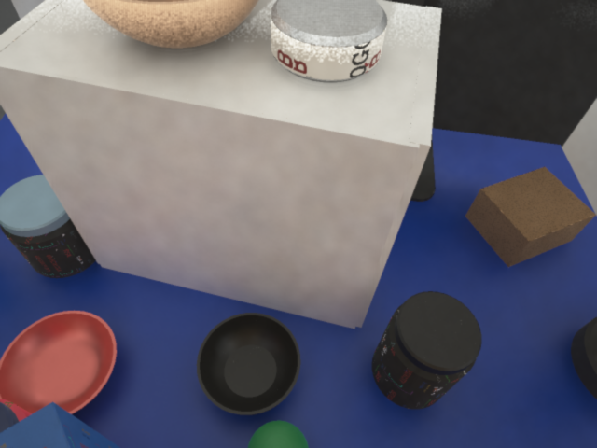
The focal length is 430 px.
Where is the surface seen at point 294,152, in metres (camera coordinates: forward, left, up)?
(0.306, 0.003, 0.051)

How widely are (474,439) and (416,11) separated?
416mm

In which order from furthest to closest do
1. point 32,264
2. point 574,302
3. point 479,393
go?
1. point 574,302
2. point 32,264
3. point 479,393

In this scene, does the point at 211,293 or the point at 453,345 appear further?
the point at 211,293

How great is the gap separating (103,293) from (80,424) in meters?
0.251

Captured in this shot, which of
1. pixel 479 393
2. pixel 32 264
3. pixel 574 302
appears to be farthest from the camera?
pixel 574 302

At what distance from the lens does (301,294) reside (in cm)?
46.7

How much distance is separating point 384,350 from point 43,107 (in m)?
0.359

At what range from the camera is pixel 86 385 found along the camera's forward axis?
445mm

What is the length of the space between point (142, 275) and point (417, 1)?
1.452ft

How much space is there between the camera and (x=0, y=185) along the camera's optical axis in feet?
1.998

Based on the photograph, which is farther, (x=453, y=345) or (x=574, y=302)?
(x=574, y=302)

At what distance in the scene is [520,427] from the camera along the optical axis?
0.443 meters

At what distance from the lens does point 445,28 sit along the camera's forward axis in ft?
1.648

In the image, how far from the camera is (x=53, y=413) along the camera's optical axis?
249 mm

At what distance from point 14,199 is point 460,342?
0.477 metres

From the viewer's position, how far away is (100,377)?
44.6 centimetres

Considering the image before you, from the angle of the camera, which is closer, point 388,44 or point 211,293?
point 388,44

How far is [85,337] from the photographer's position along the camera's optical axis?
47.3 cm

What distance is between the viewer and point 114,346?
446 mm

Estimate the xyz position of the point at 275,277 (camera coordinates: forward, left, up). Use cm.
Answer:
(45.2, 2.4, -5.6)

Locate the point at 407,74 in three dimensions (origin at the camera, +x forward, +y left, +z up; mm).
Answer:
(326, -82, 113)

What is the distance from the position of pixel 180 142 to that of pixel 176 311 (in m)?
0.248
